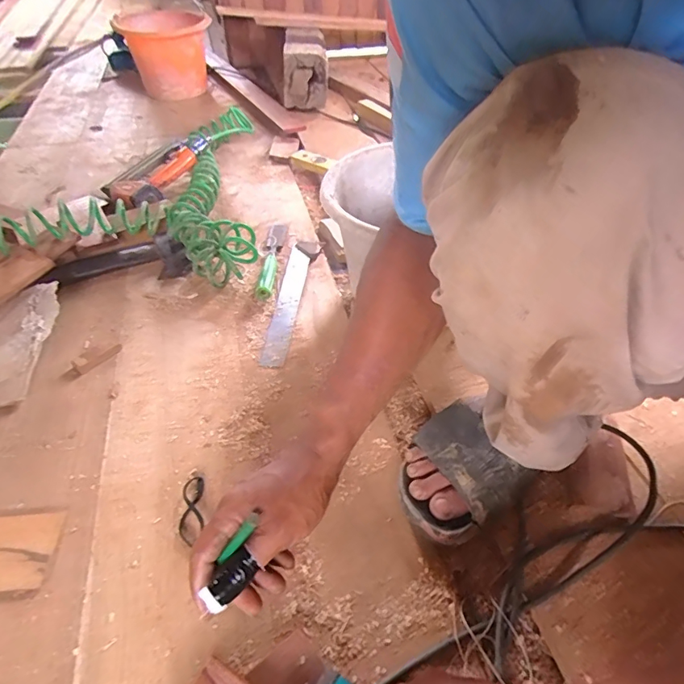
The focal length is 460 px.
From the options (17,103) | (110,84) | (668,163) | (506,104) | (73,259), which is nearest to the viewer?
(668,163)

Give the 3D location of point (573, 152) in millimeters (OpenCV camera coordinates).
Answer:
(84, -69, 167)

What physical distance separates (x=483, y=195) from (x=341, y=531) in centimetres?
39.8

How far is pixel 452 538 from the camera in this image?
0.452 metres

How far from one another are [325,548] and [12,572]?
0.988ft

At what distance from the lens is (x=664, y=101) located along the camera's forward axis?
15.6 centimetres

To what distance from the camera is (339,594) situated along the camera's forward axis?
440 mm

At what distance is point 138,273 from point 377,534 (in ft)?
1.912

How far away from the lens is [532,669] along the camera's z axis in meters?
0.413

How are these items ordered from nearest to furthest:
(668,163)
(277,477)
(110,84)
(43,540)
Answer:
(668,163) → (277,477) → (43,540) → (110,84)

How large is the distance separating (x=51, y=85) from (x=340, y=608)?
150.8 centimetres

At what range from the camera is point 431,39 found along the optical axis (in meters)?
0.225

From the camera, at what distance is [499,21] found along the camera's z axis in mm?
198

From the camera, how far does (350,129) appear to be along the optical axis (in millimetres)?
1214

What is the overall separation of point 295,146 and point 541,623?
1092 mm

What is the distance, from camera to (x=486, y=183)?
18.7cm

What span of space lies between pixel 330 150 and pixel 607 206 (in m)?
1.088

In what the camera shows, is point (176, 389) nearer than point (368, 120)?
Yes

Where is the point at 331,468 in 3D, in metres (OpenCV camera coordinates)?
(-0.008, 0.105, 0.381)

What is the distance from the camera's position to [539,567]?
456 millimetres

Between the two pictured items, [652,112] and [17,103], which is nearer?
[652,112]

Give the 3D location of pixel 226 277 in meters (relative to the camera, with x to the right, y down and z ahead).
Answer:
(-0.196, -0.110, 0.775)

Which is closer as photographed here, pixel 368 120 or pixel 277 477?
pixel 277 477
